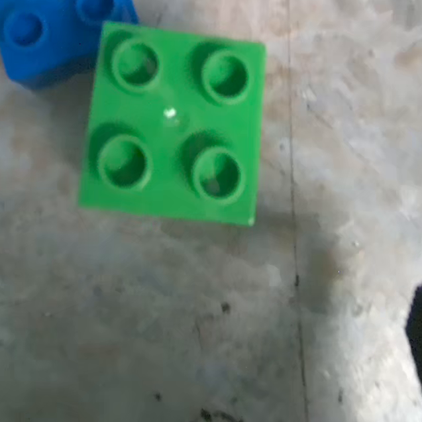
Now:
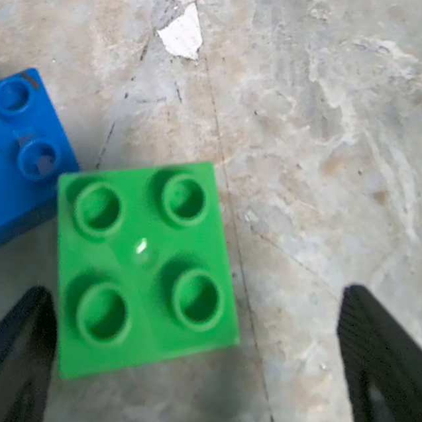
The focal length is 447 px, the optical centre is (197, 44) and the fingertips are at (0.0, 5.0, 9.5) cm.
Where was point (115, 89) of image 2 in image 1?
out of view
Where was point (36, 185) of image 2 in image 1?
[92, 30]
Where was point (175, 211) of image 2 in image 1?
[213, 86]
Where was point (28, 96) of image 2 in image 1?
out of view
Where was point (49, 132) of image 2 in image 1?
out of view
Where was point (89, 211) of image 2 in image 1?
[126, 65]
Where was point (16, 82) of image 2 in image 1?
out of view
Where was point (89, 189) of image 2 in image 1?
[129, 43]
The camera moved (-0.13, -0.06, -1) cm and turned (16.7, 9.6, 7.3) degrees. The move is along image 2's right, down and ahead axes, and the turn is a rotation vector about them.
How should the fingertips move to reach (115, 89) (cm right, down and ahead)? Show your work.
In image 1: out of view, so can't triangulate
Estimated depth: about 14.0 cm
Right of the camera = (x - centre x) * depth / focal length = (115 - 197) * 14.0 / 447 = -2.6 cm
Down from the camera = (y - centre y) * depth / focal length = (89 - 44) * 14.0 / 447 = 1.4 cm
From the fingertips = (right, down, depth) - fingertips = (-2.6, 1.4, 14.0) - (0.0, 5.0, 9.5) = (-2.6, -3.6, 4.5) cm
Is that point where the fingertips would close? no
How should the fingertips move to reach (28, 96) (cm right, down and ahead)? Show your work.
In image 1: out of view, so can't triangulate
Estimated depth: about 11.1 cm
Right of the camera = (x - centre x) * depth / focal length = (28 - 197) * 11.1 / 447 = -4.2 cm
Down from the camera = (y - centre y) * depth / focal length = (96 - 44) * 11.1 / 447 = 1.3 cm
From the fingertips = (right, down, depth) - fingertips = (-4.2, 1.3, 11.1) - (0.0, 5.0, 9.5) = (-4.2, -3.7, 1.6) cm
Is that point where the fingertips would close? no
